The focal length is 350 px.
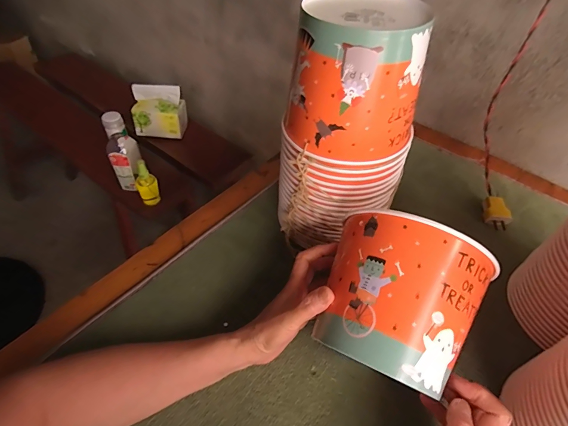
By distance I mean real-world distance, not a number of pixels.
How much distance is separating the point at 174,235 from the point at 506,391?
46.6cm

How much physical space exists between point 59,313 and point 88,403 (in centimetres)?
16.2

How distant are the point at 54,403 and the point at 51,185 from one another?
146.2 centimetres

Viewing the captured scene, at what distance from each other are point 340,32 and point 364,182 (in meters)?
0.165

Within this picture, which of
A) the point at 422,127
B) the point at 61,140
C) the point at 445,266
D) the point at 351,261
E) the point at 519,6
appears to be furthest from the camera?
the point at 61,140

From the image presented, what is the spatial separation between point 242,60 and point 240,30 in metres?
0.082

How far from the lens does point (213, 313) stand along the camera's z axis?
43.9 centimetres

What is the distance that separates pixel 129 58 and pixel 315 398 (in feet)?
5.122

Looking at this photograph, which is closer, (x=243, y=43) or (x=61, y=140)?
(x=243, y=43)

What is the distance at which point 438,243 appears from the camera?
0.307m

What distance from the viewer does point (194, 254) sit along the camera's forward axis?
495 mm

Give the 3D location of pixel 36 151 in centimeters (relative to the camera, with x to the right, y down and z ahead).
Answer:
(-101.5, -25.4, 143.6)

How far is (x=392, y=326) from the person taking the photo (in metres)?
0.296

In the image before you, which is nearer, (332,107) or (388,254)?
(388,254)

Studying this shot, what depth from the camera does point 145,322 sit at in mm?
422

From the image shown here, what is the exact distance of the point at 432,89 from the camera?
0.733 m

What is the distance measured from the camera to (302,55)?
0.351m

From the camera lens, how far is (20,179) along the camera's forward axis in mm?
1447

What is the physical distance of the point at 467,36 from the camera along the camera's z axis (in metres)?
0.629

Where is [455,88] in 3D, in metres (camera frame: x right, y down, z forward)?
(0.343, -0.248, 0.691)

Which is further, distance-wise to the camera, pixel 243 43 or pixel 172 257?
pixel 243 43

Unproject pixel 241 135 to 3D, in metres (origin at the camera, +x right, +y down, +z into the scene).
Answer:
(-0.145, -0.270, 1.206)

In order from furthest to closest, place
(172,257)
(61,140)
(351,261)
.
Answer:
(61,140) > (172,257) > (351,261)
